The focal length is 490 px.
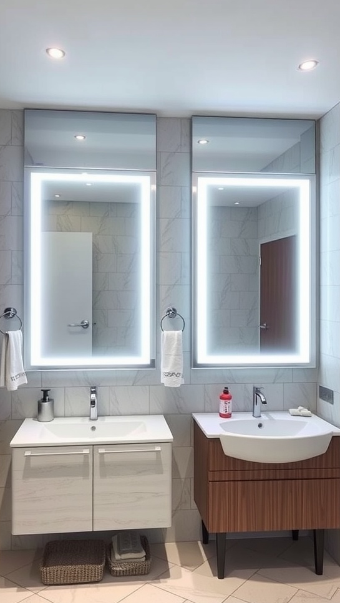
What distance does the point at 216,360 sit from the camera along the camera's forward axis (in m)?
2.97

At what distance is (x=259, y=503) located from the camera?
8.18 ft

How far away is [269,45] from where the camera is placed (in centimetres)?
211

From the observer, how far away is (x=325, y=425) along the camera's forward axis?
107 inches

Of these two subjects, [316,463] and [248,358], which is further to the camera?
[248,358]

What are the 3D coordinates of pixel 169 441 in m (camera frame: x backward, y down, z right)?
(-2.50, 0.72, 0.00)

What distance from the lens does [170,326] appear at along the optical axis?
9.68ft

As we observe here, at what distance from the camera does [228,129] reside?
2.95 m

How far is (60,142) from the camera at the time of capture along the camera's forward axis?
284 centimetres

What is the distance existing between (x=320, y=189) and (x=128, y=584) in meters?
2.46

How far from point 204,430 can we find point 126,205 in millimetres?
1375

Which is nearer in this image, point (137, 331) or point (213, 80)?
point (213, 80)

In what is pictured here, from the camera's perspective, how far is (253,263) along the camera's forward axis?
9.92ft

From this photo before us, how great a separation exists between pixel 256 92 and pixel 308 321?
1353mm

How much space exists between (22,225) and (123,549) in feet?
6.21

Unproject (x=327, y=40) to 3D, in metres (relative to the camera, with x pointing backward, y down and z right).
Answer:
(-2.07, -1.10, 0.66)

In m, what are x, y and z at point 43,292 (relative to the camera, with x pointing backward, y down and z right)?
(-2.87, -0.05, -0.74)

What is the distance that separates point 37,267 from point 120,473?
1253 mm

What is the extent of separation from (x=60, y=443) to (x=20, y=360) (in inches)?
21.9

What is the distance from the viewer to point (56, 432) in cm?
272
